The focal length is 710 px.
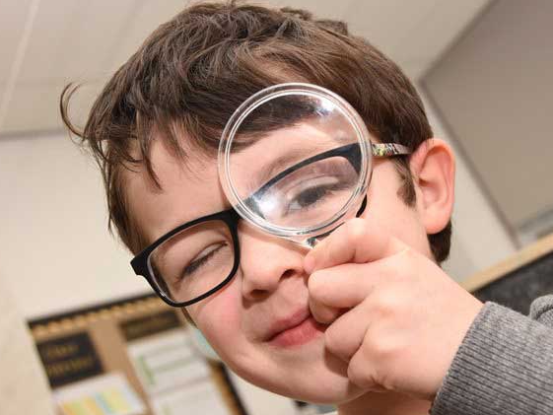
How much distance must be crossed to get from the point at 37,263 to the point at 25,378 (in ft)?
3.99

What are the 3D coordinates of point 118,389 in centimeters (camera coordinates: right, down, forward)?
(-80, 93, 367)

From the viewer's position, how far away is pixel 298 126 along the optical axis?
0.79m

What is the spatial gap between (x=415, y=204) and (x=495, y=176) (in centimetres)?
453

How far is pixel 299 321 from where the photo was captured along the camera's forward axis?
0.78m

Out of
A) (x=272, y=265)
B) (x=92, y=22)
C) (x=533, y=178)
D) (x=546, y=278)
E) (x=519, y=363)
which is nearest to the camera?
(x=519, y=363)

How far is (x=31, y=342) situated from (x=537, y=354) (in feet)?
8.40

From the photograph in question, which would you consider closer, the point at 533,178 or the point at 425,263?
the point at 425,263

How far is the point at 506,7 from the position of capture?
185 inches

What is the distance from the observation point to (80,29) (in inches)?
139

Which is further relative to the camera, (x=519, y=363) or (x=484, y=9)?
(x=484, y=9)

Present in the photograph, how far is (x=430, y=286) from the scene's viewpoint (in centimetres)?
65

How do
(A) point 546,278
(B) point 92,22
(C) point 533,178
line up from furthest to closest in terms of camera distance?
(C) point 533,178 → (B) point 92,22 → (A) point 546,278

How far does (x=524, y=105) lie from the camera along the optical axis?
4.71 meters

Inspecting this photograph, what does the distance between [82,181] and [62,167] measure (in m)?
0.14

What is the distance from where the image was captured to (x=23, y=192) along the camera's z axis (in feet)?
13.4

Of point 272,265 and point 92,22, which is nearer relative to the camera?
point 272,265

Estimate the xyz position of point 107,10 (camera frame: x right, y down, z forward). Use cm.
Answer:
(-81, -95, 350)

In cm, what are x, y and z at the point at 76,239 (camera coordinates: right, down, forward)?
(-113, 18, 410)

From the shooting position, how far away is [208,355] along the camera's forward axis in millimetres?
3863

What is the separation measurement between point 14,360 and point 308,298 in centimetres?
235

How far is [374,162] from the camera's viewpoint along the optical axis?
0.85 metres

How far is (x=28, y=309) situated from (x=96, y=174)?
37.1 inches
